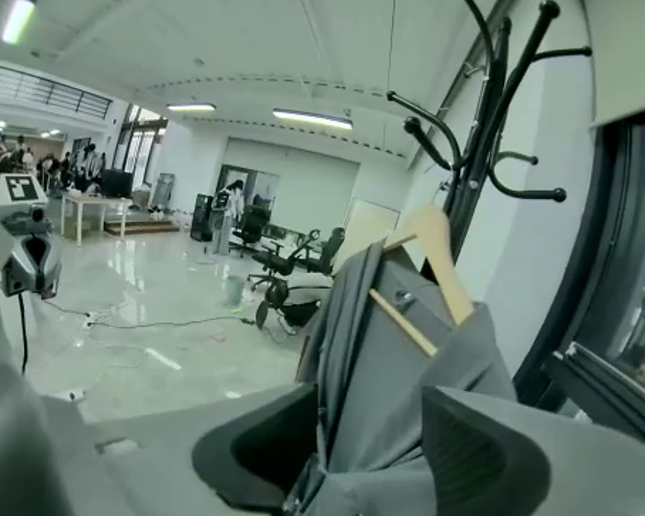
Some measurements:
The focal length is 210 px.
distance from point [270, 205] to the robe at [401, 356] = 492cm.
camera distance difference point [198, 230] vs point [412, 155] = 133cm.
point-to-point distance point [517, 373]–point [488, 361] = 55cm.
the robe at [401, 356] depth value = 24cm.
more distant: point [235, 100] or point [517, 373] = Point [235, 100].
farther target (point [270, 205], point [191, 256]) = Point [270, 205].
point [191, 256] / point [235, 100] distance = 288cm.
